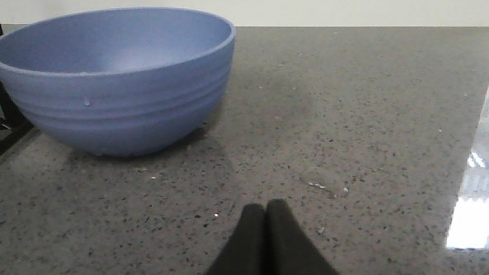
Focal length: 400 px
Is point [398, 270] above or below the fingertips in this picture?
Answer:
below
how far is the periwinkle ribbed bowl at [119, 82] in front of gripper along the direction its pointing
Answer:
10.0 centimeters
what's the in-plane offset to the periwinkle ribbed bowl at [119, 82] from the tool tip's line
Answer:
left: 7.3 centimeters and up: 1.8 centimeters
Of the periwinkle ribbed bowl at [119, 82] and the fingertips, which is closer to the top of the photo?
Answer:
the periwinkle ribbed bowl at [119, 82]
